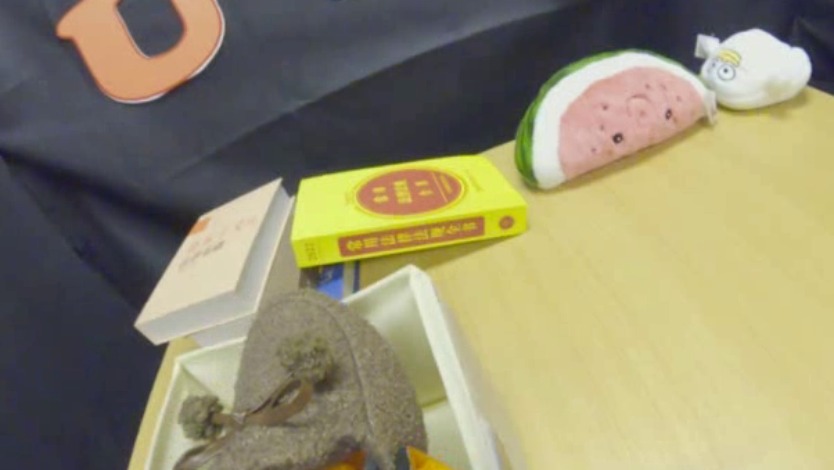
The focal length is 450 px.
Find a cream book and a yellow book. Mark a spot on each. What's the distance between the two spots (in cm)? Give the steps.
Cream book: pixel (216, 264), depth ≈ 48.1 cm
Yellow book: pixel (407, 208), depth ≈ 50.7 cm
Gap across the image ≈ 23.1 cm
Depth gap = 50.7 - 48.1 = 2.6 cm
Total distance = √(gap across the image² + depth gap²) = √(23.1² + 2.6²) = 23.2 cm
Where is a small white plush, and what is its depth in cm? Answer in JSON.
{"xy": [754, 68], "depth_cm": 44.6}
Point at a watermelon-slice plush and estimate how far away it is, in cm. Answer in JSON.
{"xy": [613, 114], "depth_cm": 49.8}
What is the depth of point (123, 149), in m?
0.731
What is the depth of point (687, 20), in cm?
68.2
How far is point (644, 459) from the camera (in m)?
0.240
